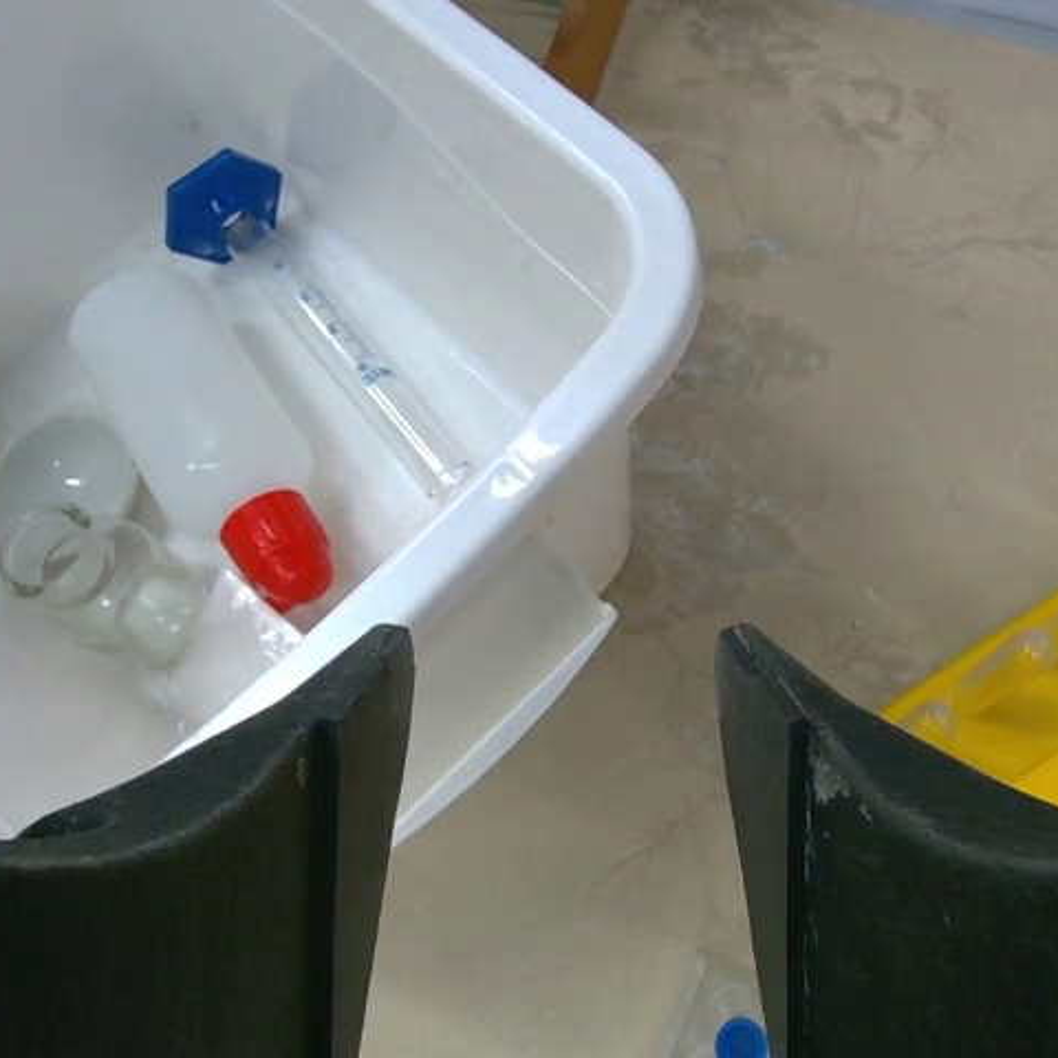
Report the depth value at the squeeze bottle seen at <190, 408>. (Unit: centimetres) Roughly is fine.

35 cm

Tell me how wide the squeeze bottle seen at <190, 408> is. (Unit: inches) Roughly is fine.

2 in

